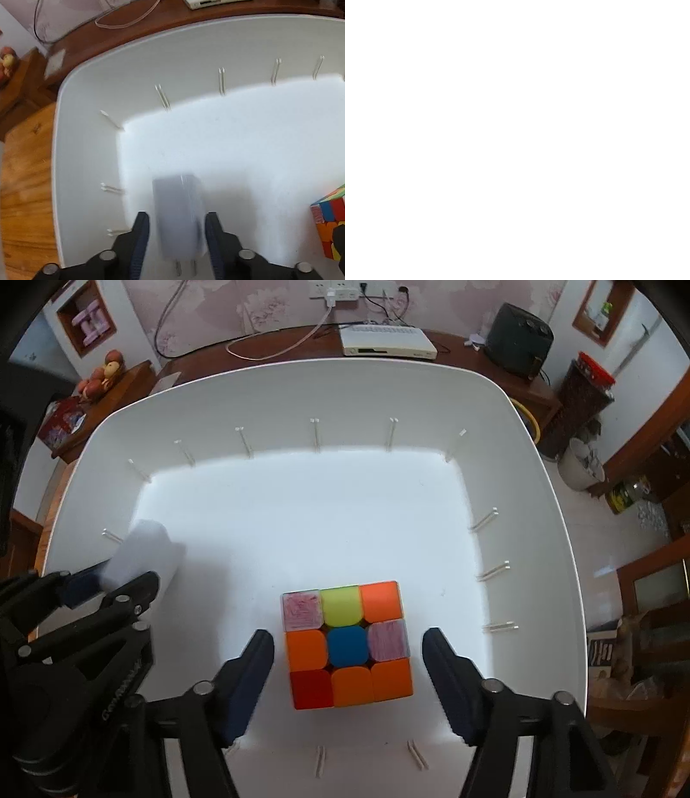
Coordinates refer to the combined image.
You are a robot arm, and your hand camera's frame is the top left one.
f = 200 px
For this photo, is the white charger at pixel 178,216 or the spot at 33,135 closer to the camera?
The white charger at pixel 178,216.
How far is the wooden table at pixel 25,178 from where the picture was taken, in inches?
8.8 in.
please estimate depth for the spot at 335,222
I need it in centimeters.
9.3 cm.
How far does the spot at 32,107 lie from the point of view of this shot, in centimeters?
77.9 cm.
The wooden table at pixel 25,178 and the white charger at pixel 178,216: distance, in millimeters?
243 mm.
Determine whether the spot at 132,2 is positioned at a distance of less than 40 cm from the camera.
No.
